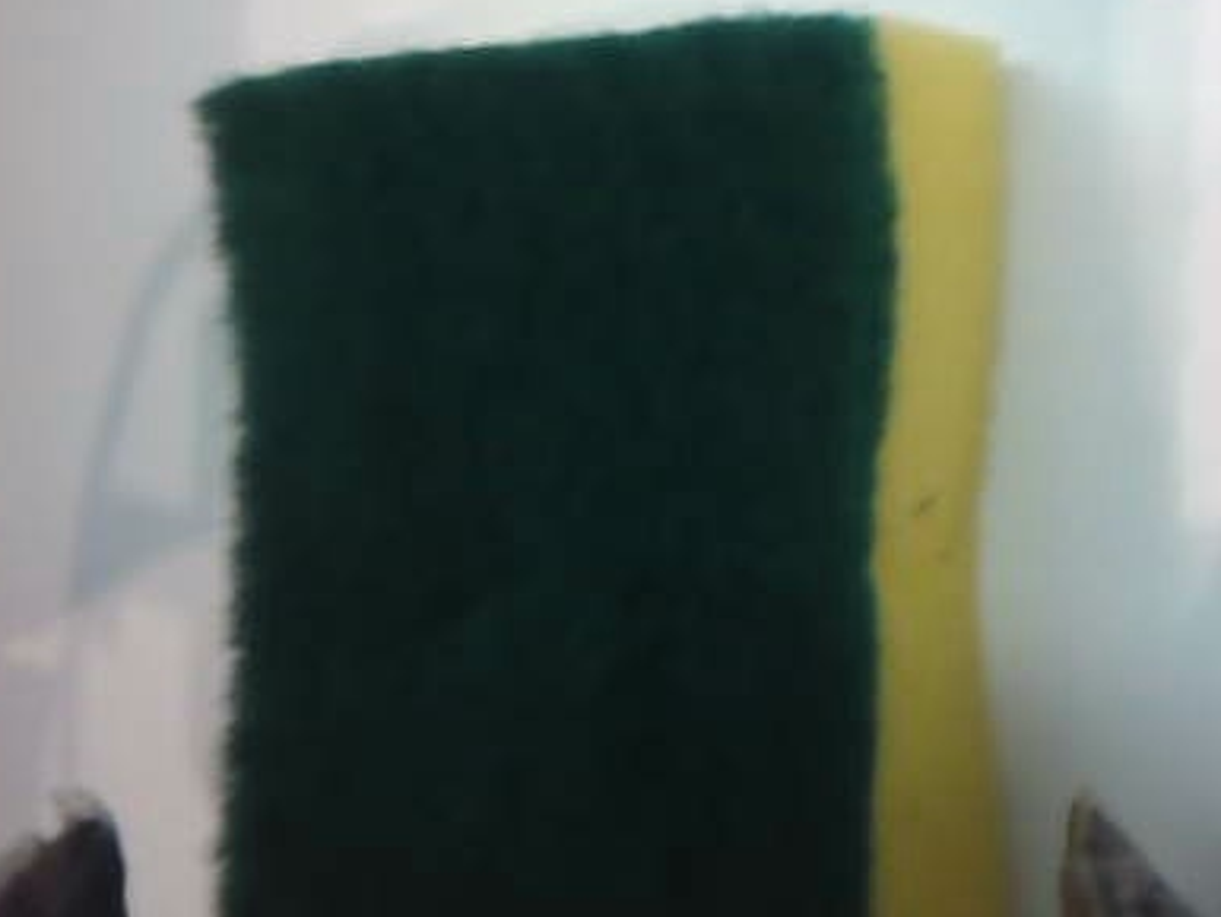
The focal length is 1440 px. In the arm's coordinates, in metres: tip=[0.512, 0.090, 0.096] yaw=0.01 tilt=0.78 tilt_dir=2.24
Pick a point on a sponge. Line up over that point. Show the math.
Sponge: at (556, 521)
Going straight down, the gripper lands at: (742, 751)
Offset right in the picture ~ -0.018 m
Offset up in the picture ~ 0.016 m
Picture right, in the arm's axes = (cos(yaw), sin(yaw)) = (cos(0.01), sin(0.01)) = (1.000, 0.010)
Picture up, in the arm's axes = (-sin(yaw), cos(yaw)) = (-0.010, 1.000)
Move = offset right * picture right + offset up * picture up = -0.018 * (1.000, 0.010) + 0.016 * (-0.010, 1.000) = (-0.018, 0.016) m
New position = tip + move = (0.512, 0.090) + (-0.018, 0.016) = (0.494, 0.106) m
Length of the move = sqrt((-0.018)**2 + 0.016**2) = 0.024 m
Lined up before the move (within 0.02 m)? 0.024 >= 0.02, so no
